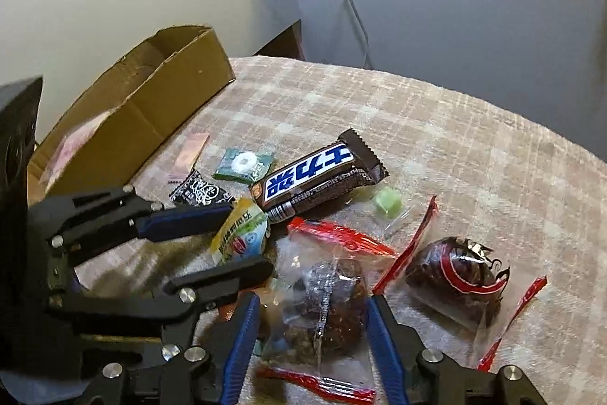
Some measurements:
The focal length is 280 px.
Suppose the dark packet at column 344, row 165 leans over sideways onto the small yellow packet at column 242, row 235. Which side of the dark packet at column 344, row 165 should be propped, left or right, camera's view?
Left.
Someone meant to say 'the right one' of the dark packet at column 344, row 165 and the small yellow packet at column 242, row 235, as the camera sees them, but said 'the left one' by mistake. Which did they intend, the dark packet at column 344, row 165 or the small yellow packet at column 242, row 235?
The dark packet.
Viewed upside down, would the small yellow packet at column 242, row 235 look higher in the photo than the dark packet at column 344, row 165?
Yes.
